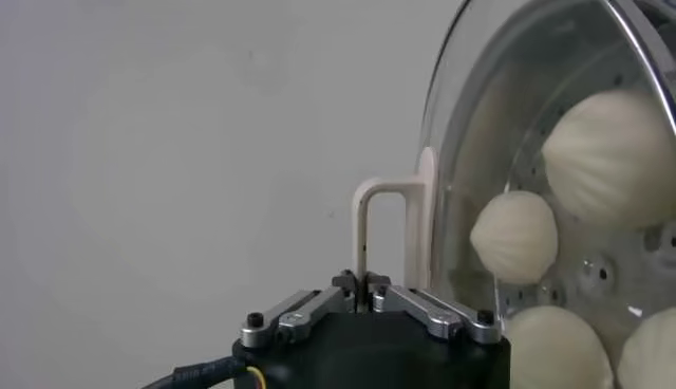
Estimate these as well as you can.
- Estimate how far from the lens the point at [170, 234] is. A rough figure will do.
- Depth: 543 millimeters.
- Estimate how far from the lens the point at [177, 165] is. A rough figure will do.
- Depth: 519 millimeters.
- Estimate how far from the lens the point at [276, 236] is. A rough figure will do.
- Depth: 544 millimeters.
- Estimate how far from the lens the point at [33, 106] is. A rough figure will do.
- Depth: 493 millimeters.
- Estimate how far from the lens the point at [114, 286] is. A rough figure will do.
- Depth: 563 millimeters.
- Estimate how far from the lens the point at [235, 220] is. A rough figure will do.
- Depth: 538 millimeters.
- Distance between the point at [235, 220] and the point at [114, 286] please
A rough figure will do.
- They're about 235 millimeters apart.
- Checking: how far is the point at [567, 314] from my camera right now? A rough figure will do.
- Maybe 221 millimeters.
